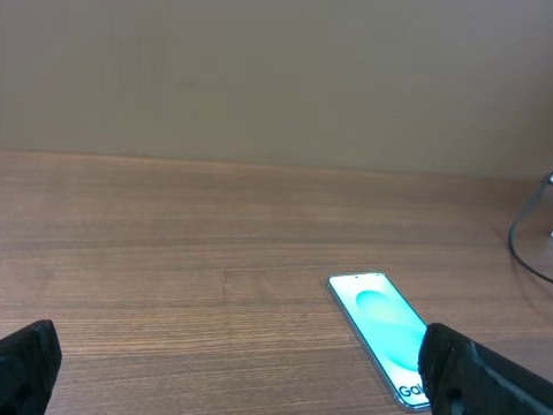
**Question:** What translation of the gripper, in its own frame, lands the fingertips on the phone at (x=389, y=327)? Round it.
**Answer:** right: 13 centimetres, down: 17 centimetres and forward: 18 centimetres

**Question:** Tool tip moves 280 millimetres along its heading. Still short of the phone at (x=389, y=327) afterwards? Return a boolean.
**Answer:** false

